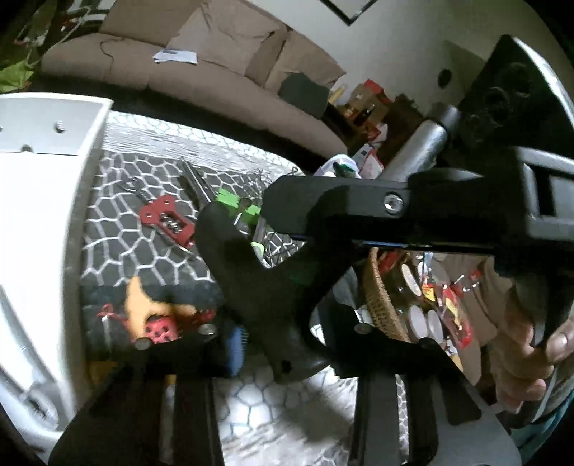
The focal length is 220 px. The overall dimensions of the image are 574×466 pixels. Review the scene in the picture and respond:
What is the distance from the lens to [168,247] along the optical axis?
0.846ft

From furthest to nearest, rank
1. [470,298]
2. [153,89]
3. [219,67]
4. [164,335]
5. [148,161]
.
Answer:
[470,298] → [219,67] → [153,89] → [148,161] → [164,335]

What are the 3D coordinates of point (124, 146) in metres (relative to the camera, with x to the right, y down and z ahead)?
(-0.286, -0.151, 0.297)

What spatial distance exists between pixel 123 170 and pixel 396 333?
54.1 cm

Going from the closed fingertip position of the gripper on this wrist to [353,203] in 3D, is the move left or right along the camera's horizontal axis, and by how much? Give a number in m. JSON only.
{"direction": "right", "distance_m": 0.019}

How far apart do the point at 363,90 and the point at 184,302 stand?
230.0 cm

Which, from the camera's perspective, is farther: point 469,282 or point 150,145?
point 469,282

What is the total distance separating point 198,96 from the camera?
75.2 cm

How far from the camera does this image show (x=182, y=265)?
25.8 cm

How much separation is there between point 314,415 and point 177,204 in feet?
1.195

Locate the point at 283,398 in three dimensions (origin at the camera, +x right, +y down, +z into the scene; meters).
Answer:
(-0.002, 0.207, 0.218)

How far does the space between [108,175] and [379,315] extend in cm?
52.3

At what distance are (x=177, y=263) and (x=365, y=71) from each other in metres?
2.337

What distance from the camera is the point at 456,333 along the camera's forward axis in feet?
1.364

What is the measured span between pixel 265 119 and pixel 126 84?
68.3cm

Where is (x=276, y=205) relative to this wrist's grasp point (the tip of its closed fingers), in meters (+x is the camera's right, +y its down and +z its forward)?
(-0.003, -0.043, -0.061)

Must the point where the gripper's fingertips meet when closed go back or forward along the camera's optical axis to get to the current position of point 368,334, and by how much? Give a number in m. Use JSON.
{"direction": "back", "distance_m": 0.051}

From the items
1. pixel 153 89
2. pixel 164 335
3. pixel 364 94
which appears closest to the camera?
pixel 164 335

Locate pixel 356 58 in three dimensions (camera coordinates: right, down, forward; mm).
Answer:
(664, -1610, 1525)

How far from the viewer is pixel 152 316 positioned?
0.611ft

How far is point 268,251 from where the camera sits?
369 millimetres

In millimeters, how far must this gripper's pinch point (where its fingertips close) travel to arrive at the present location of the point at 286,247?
275

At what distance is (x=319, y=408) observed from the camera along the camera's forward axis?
0.755 ft

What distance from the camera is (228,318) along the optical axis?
0.092 meters

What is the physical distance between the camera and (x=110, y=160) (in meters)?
0.263

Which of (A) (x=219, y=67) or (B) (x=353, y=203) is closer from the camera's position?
(B) (x=353, y=203)

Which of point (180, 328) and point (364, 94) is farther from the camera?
point (364, 94)
